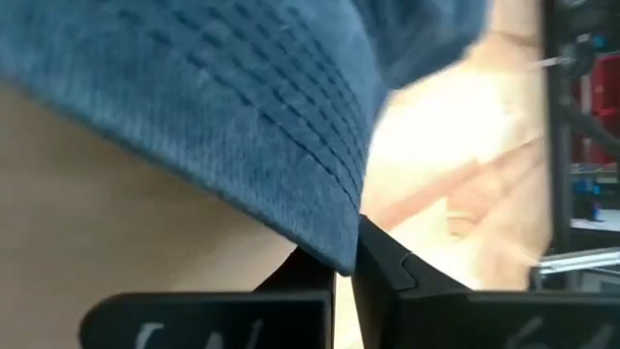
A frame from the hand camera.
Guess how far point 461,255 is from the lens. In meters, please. About 0.278 meters.
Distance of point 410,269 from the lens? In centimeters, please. About 6.8 centimeters.
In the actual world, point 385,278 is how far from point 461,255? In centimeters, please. About 24.9 centimeters.
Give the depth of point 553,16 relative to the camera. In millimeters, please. About 505 millimeters.
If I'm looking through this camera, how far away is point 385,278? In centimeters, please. About 6.5 centimeters.
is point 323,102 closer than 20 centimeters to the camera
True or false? True.
